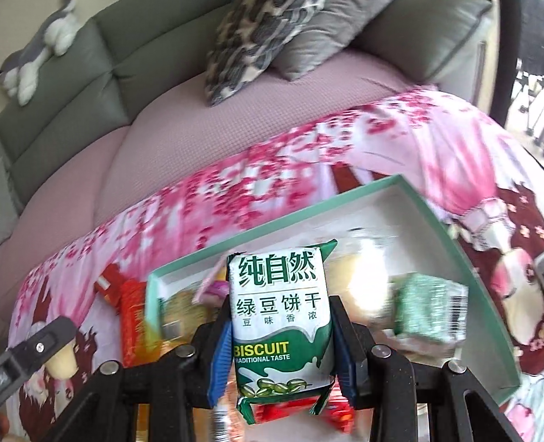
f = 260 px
Input: What is the range offset of point <455, 174> behind point <434, 300>, in cm? Leave out the unit.
Output: 8.9
Input: What is the range offset of point <115, 134> behind point <283, 99>, in cm? Leave out the unit.
Output: 35.9
Input: What is the range offset of point <358, 104> behind point <311, 333>, in cm? Leave out the unit.
Output: 30.0
Input: Give me the range from the camera to point <109, 257>. I need it in cm. Leave out the unit.
Output: 34.8
Input: how far between point <358, 104> and point <109, 257>
I need it in cm. Leave out the unit.
Output: 47.1
